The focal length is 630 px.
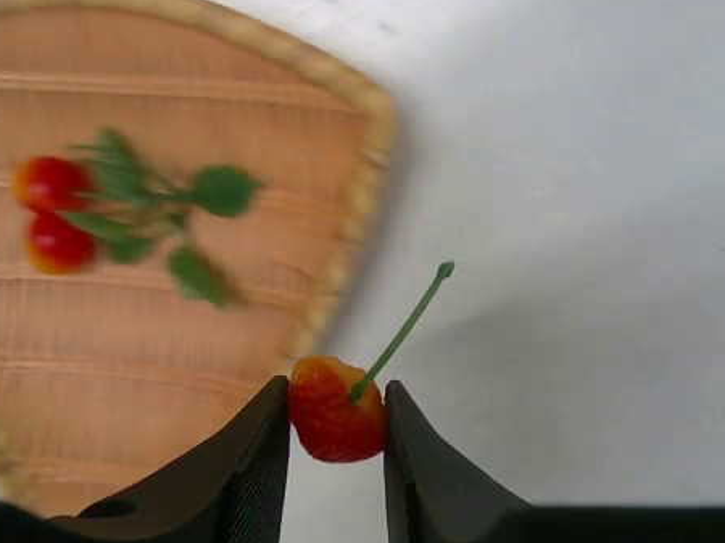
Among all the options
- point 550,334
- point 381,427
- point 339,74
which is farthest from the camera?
point 550,334

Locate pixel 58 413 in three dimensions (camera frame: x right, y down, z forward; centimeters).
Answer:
(-12.9, 6.0, 26.3)

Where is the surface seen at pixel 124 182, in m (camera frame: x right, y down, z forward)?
(-0.090, -0.033, 0.242)

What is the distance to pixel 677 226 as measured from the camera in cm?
23.6

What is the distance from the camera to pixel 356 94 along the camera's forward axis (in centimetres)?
20.8

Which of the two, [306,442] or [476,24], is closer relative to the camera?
[306,442]

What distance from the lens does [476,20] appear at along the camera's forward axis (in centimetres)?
23.0

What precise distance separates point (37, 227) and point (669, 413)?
25.8 centimetres

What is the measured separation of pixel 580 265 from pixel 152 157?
0.168 m

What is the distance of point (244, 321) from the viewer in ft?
0.822

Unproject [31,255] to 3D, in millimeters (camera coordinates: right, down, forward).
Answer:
(-126, -6, 240)

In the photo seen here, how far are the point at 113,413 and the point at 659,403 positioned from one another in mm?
227

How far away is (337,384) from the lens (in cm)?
14.1

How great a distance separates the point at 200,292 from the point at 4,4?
0.400 ft

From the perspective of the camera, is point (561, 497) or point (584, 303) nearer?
point (584, 303)

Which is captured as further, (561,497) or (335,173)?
(561,497)

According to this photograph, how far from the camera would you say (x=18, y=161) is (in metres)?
0.244

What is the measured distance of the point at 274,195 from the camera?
0.236 metres

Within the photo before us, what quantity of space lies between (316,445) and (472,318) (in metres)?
0.129

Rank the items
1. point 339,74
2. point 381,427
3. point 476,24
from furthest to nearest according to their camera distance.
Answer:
point 476,24 > point 339,74 > point 381,427

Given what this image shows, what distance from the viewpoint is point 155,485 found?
0.277 feet

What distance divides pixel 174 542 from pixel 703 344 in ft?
0.785

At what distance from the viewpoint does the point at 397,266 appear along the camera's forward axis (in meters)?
0.254
